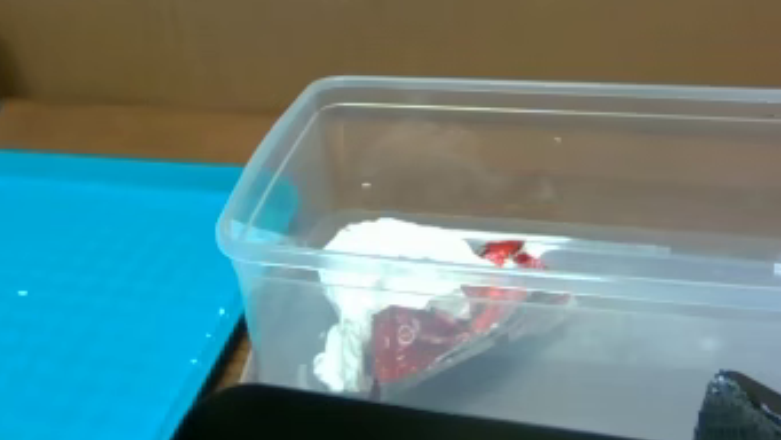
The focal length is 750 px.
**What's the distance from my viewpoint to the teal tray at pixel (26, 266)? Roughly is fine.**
18 inches

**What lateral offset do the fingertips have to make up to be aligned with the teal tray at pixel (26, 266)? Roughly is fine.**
8 inches to the left

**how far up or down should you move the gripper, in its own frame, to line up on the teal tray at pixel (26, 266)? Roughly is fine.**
8 inches down

